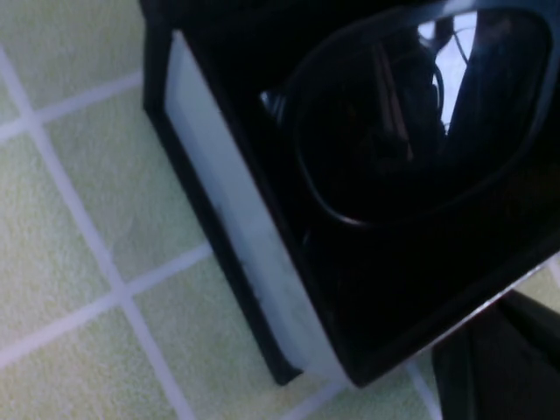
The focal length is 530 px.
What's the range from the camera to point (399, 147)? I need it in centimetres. Depth: 10.2 cm.
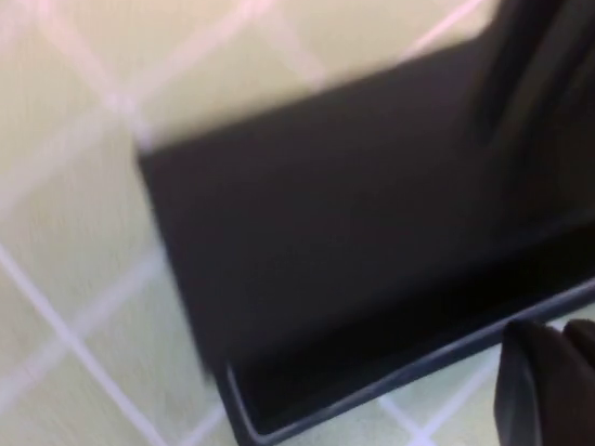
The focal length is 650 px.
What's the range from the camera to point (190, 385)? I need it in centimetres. Depth: 17.3 cm.
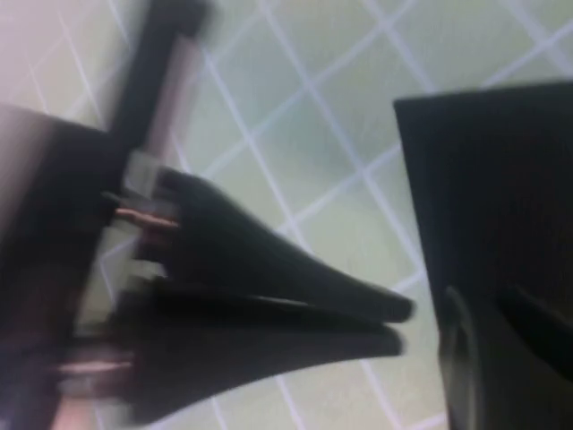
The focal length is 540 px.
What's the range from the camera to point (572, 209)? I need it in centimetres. Depth: 19.7 cm.
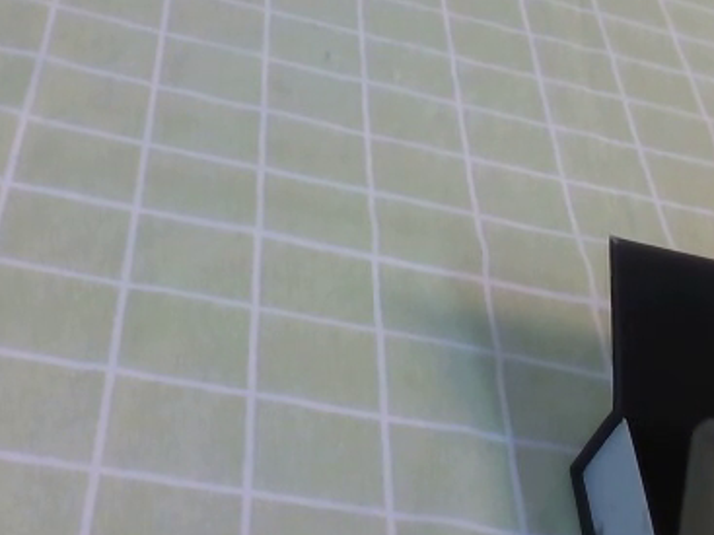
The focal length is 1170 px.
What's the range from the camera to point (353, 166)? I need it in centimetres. Depth: 50.7 cm.
